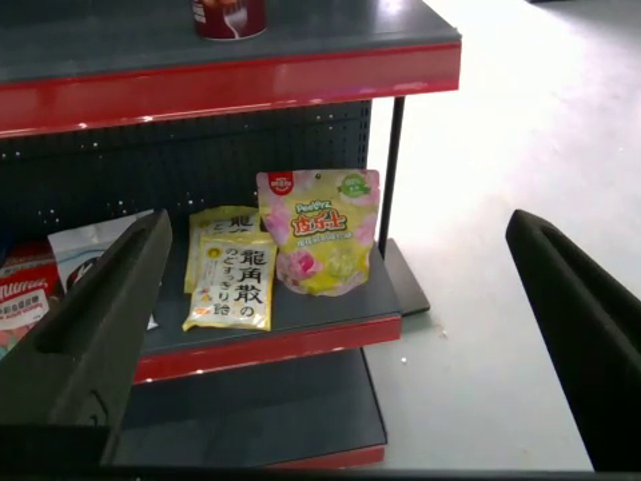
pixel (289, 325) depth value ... 67.5cm
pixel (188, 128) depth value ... 73.5cm
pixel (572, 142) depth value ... 197.2cm
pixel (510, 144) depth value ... 194.9cm
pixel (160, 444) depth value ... 94.4cm
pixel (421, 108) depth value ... 212.7cm
